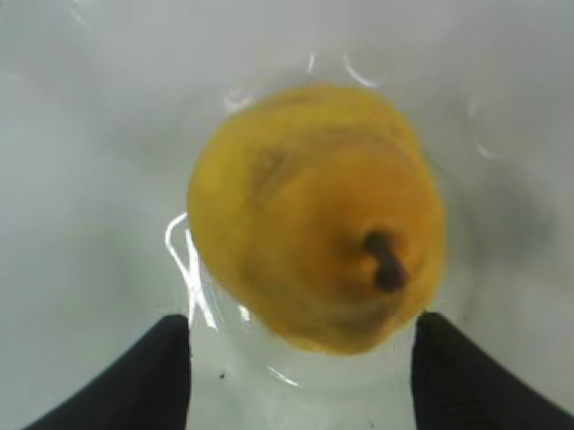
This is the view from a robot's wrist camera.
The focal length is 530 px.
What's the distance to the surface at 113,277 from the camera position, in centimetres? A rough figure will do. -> 17 cm from the camera.
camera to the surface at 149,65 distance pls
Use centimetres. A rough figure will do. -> I'd say 17 cm.
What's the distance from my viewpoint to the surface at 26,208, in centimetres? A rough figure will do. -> That's 18 cm.
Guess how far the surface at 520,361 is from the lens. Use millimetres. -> That's 172 mm.
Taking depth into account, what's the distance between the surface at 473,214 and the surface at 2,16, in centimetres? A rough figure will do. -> About 18 cm.
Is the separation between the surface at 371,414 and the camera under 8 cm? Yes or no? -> No.
